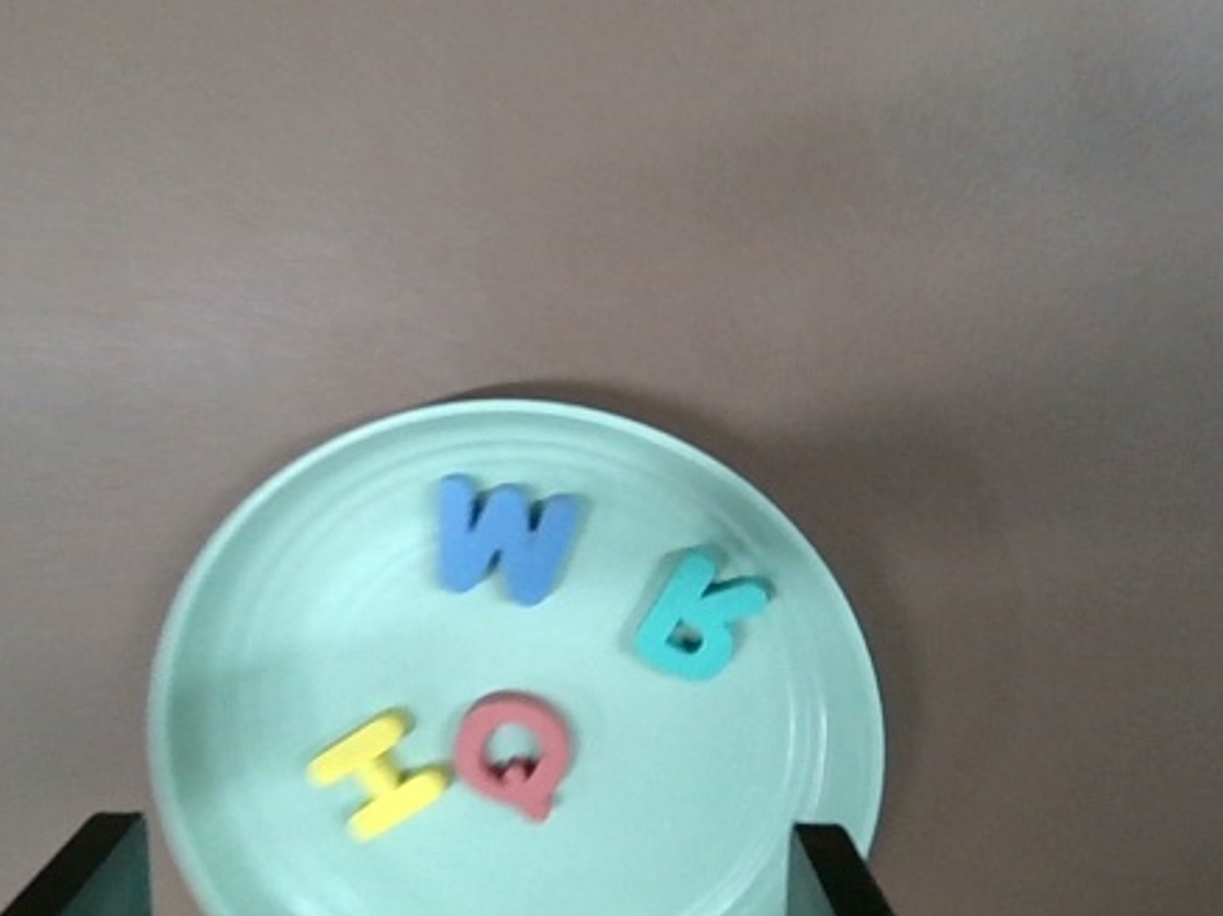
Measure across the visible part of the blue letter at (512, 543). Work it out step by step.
Physical size ≈ 3.5 cm
Opposite edges: (442, 531), (566, 554)
Apparent size = √((566 - 442)² + (554 - 531)²) = 126 px
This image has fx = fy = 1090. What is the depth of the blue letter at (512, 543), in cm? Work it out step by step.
Distance = focal length × physical size / apparent size = 1090 × 3.5 / 126 = 30.3 cm
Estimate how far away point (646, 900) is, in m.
0.321
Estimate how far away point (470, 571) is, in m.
0.302
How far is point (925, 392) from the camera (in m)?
0.293
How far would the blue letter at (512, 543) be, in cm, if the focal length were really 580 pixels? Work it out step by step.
Distance = focal length × physical size / apparent size = 580 × 3.5 / 126 = 16.1 cm
